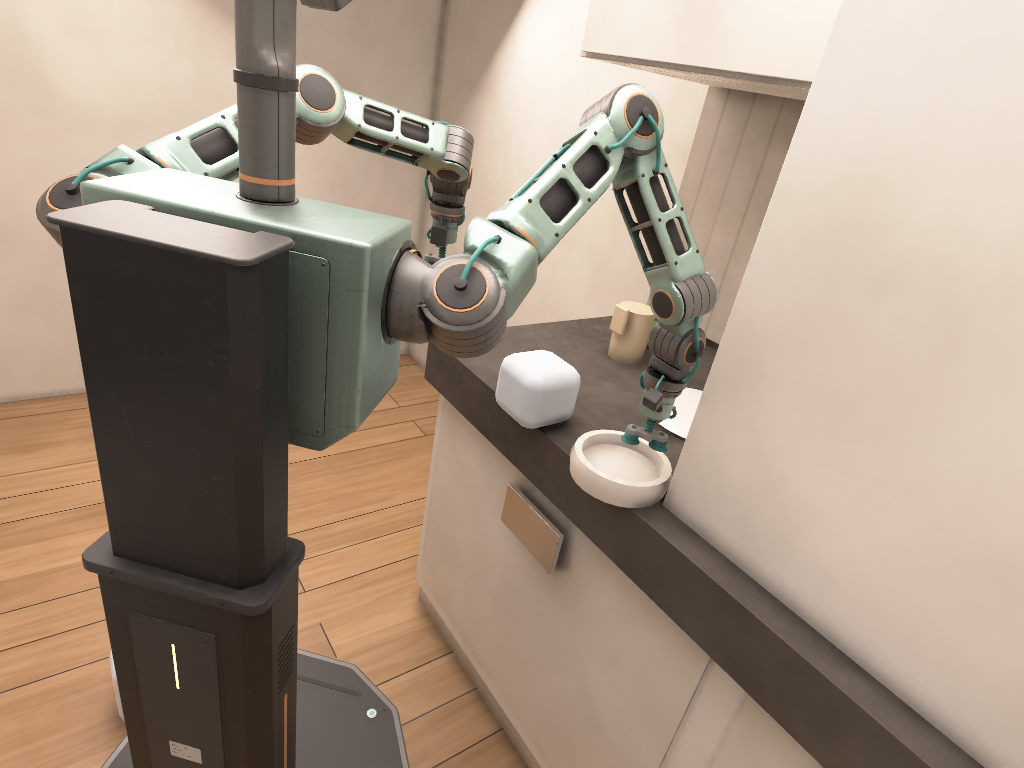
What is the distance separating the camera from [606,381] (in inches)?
55.96

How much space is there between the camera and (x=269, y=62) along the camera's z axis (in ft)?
2.071

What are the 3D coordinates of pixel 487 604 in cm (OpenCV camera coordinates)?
(-6.0, 54.4, 151.0)

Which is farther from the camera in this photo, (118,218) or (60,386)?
(60,386)

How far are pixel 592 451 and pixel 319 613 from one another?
1142 millimetres

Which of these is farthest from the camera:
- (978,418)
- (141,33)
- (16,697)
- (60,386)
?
(60,386)

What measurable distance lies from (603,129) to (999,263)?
1.531 feet

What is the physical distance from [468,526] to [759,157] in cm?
118.3

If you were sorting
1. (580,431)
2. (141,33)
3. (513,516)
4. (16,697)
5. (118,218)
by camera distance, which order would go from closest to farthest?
1. (118,218)
2. (580,431)
3. (513,516)
4. (16,697)
5. (141,33)

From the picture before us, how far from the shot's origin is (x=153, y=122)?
7.490ft

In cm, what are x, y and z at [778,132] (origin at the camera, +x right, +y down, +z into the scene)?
(65.1, -61.4, 149.4)

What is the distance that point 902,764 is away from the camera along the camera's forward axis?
70.1cm

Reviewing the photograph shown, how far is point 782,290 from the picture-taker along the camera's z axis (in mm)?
803

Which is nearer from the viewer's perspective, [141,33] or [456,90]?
[141,33]

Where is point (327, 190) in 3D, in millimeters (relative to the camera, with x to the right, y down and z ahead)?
(-834, -875, 2764)

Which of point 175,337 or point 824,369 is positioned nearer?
point 175,337

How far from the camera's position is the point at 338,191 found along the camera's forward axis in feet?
9.169

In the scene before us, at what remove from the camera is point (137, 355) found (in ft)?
1.927

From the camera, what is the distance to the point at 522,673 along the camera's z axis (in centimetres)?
142.0

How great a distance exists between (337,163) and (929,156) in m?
2.529

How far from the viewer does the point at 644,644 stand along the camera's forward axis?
107.4 cm

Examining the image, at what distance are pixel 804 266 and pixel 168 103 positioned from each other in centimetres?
241.0

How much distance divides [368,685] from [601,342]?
0.996 metres
